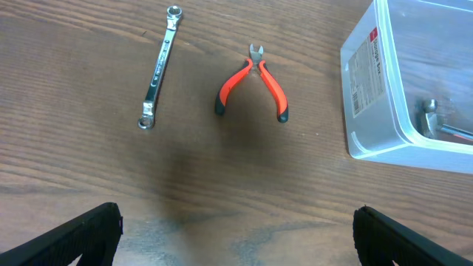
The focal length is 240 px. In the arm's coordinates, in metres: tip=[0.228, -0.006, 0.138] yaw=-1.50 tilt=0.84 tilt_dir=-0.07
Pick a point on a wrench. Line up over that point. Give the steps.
Wrench: at (145, 125)
Going straight down, the gripper lands at: (211, 222)
Gap right in the picture ≈ -0.075 m
Gap up in the picture ≈ 0.096 m
Picture right, in the arm's axes = (cos(yaw), sin(yaw)) = (cos(-1.50), sin(-1.50)) = (0.071, -0.997)
Picture up, in the arm's axes = (-sin(yaw), cos(yaw)) = (0.997, 0.071)
Move = gap right * picture right + gap up * picture up = -0.075 * (0.071, -0.997) + 0.096 * (0.997, 0.071) = (0.090, 0.082) m
Target = tip + move = (0.228, -0.006) + (0.090, 0.082) = (0.318, 0.076) m
Distance to move = sqrt(0.090^2 + 0.082^2) = 0.122 m
Lined up to begin with (within 0.02 m)? 0.122 >= 0.02, so no
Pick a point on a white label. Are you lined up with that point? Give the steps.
White label: at (365, 65)
Going straight down, the gripper lands at: (211, 222)
Gap right in the picture ≈ 0.138 m
Gap up in the picture ≈ 0.145 m
Picture right, in the arm's axes = (cos(yaw), sin(yaw)) = (cos(-1.50), sin(-1.50)) = (0.071, -0.997)
Picture up, in the arm's axes = (-sin(yaw), cos(yaw)) = (0.997, 0.071)
Move = gap right * picture right + gap up * picture up = 0.138 * (0.071, -0.997) + 0.145 * (0.997, 0.071) = (0.154, -0.127) m
Target = tip + move = (0.228, -0.006) + (0.154, -0.127) = (0.382, -0.133) m
Distance to move = sqrt(0.154^2 + (-0.127)^2) = 0.200 m
Lined up (within 0.02 m)? 0.200 >= 0.02, so no
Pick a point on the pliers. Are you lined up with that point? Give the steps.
Pliers: at (253, 61)
Going straight down, the gripper lands at: (211, 222)
Gap right in the picture ≈ 0.044 m
Gap up in the picture ≈ 0.191 m
Picture right, in the arm's axes = (cos(yaw), sin(yaw)) = (cos(-1.50), sin(-1.50)) = (0.071, -0.997)
Picture up, in the arm's axes = (-sin(yaw), cos(yaw)) = (0.997, 0.071)
Move = gap right * picture right + gap up * picture up = 0.044 * (0.071, -0.997) + 0.191 * (0.997, 0.071) = (0.194, -0.030) m
Target = tip + move = (0.228, -0.006) + (0.194, -0.030) = (0.422, -0.036) m
Distance to move = sqrt(0.194^2 + (-0.030)^2) = 0.196 m
Lined up (within 0.02 m)? 0.196 >= 0.02, so no
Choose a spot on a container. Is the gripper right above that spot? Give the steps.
Container: at (406, 52)
Going straight down, the gripper lands at: (211, 222)
Gap right in the picture ≈ 0.270 m
Gap up in the picture ≈ 0.234 m
Picture right, in the arm's axes = (cos(yaw), sin(yaw)) = (cos(-1.50), sin(-1.50)) = (0.071, -0.997)
Picture up, in the arm's axes = (-sin(yaw), cos(yaw)) = (0.997, 0.071)
Move = gap right * picture right + gap up * picture up = 0.270 * (0.071, -0.997) + 0.234 * (0.997, 0.071) = (0.252, -0.253) m
Target = tip + move = (0.228, -0.006) + (0.252, -0.253) = (0.480, -0.259) m
Distance to move = sqrt(0.252^2 + (-0.253)^2) = 0.357 m
Lined up (within 0.02 m)? 0.357 >= 0.02, so no
